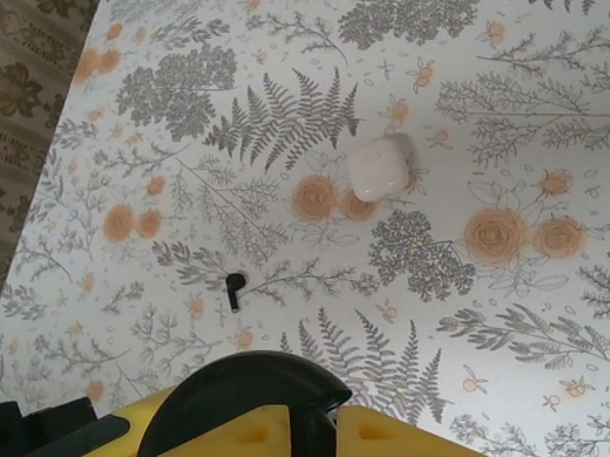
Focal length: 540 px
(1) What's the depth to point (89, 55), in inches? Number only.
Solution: 24.9
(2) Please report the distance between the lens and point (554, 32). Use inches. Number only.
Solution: 15.6
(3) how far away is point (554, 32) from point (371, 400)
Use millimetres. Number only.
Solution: 303
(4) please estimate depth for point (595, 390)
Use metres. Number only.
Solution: 0.327
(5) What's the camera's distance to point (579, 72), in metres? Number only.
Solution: 0.381
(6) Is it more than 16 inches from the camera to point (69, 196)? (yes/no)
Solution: yes
